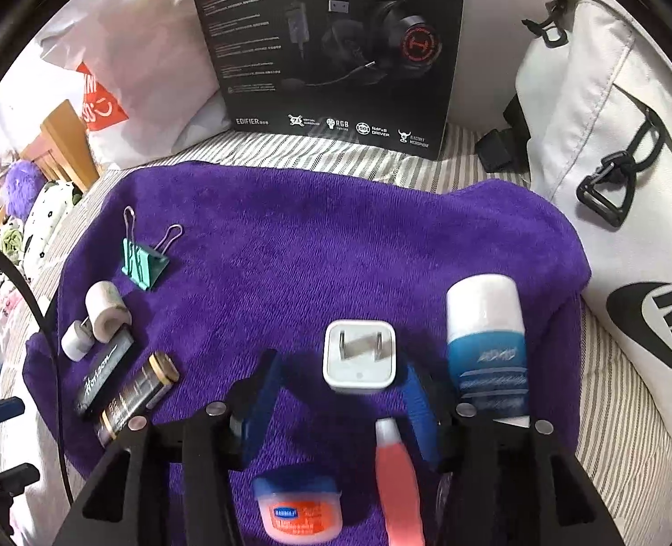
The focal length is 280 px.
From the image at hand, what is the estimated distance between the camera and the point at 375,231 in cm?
15.0

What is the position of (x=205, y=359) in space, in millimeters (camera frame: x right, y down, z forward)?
(-70, 45, 131)

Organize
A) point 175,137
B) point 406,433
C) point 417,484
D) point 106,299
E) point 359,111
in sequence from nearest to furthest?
point 417,484 → point 406,433 → point 106,299 → point 359,111 → point 175,137

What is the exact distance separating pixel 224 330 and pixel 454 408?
119 millimetres

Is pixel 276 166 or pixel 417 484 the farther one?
pixel 276 166

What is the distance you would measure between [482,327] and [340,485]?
0.300 ft

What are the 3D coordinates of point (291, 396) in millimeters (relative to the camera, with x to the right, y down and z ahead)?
(-21, 57, 119)

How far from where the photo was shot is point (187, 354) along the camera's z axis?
0.13 meters

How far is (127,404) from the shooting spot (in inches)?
4.25

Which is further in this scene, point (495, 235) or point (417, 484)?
point (495, 235)

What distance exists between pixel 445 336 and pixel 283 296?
0.09 m

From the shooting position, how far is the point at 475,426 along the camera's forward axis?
6.3 centimetres

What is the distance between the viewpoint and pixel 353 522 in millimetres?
85

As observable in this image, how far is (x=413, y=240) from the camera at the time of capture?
143mm

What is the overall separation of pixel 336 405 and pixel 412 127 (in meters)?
0.20

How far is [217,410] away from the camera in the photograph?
0.239 feet

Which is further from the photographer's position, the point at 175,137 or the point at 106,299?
the point at 175,137

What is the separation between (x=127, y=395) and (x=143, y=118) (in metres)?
0.24

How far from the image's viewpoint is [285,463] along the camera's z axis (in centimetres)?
10.2

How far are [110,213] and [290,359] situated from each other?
0.20m

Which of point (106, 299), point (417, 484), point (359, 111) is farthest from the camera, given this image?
point (359, 111)

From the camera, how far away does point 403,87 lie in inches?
6.39

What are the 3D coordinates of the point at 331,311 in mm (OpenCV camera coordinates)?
(-3, 20, 140)
